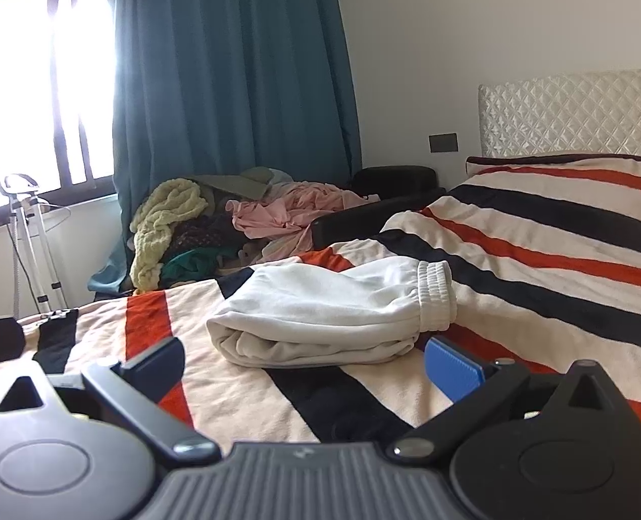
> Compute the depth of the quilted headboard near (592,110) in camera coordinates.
0.89 meters
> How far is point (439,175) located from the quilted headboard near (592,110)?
0.96 meters
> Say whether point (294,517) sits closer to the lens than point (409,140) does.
Yes
